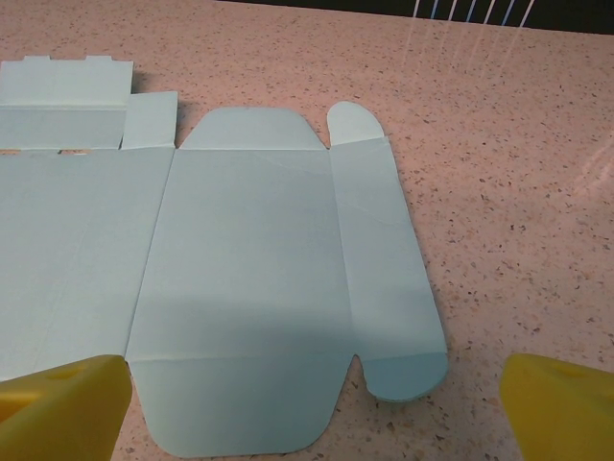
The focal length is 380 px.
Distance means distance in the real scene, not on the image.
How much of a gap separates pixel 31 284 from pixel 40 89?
0.175 metres

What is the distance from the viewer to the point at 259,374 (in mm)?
163

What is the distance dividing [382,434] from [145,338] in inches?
4.39

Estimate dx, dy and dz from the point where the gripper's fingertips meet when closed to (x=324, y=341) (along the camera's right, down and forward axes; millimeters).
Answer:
(6, 15, 80)

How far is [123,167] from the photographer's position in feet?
0.786

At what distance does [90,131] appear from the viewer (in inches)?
10.27

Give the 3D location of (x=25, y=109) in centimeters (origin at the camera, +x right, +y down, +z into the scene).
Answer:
(-20.8, -9.2, 27.3)

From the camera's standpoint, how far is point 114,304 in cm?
18.1

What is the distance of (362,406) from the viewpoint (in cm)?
15.7

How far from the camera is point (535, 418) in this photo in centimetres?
8.0

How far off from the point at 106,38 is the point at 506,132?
356 mm

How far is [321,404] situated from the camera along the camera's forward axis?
15.6 centimetres

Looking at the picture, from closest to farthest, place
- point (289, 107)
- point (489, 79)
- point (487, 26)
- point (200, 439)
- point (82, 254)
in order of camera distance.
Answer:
1. point (200, 439)
2. point (82, 254)
3. point (289, 107)
4. point (489, 79)
5. point (487, 26)

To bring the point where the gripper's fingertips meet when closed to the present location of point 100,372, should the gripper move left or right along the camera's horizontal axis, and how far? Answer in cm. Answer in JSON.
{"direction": "left", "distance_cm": 4.7}

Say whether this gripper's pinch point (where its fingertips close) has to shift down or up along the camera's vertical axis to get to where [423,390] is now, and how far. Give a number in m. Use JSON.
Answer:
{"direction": "down", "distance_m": 0.028}

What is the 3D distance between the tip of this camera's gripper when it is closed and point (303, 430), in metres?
0.072

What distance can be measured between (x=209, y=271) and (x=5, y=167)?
160 mm

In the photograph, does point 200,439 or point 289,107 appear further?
point 289,107

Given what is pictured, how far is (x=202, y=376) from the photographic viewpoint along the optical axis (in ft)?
0.531

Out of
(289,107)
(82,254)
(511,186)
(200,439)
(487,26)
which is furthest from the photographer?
(487,26)

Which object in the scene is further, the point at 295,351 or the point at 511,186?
the point at 511,186

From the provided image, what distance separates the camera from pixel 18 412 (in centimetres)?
6.4

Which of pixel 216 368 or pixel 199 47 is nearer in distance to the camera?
pixel 216 368

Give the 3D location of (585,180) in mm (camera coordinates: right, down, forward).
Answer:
(184, -36, 247)

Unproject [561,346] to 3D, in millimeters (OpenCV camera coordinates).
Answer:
(120, 53, 175)

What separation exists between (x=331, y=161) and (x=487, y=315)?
13.0 centimetres

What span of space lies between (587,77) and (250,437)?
1.283 feet
